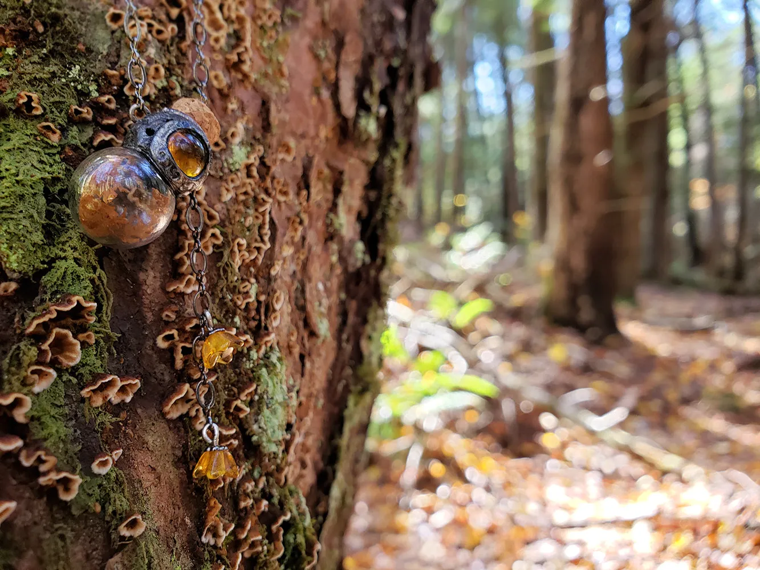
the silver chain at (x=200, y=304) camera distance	13.3 centimetres
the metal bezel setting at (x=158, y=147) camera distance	11.9 centimetres
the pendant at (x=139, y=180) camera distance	11.5 centimetres
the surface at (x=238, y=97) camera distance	14.8 centimetres
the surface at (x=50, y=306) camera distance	10.8 centimetres
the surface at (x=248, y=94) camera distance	15.0 centimetres
